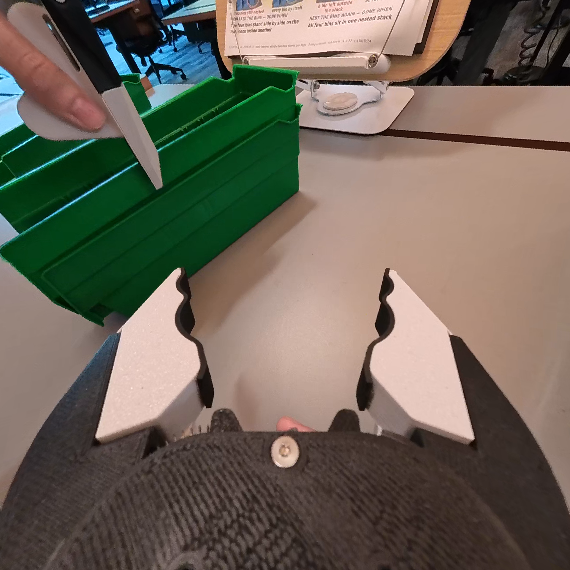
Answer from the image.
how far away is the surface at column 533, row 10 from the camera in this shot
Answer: 83.9 inches.
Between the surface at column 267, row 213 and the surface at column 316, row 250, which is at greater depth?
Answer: The surface at column 267, row 213.
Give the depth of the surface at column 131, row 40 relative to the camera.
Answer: 102.2 inches.
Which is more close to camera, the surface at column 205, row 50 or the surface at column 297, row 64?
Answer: The surface at column 297, row 64.
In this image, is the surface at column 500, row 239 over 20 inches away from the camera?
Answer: No.
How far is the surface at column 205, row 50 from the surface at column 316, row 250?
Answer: 202.2 inches.
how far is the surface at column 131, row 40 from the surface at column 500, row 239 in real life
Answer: 156.9 inches.
